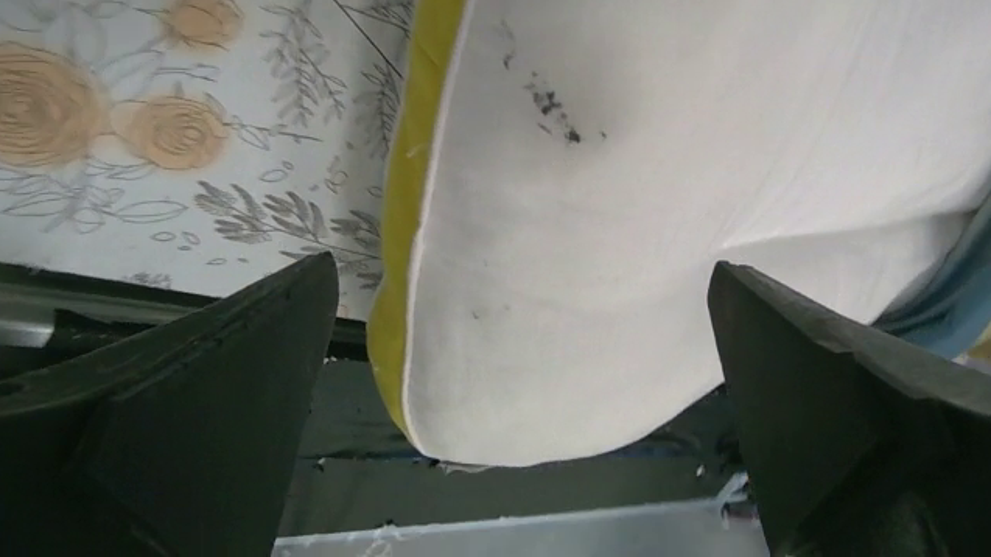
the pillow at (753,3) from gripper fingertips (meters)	0.087
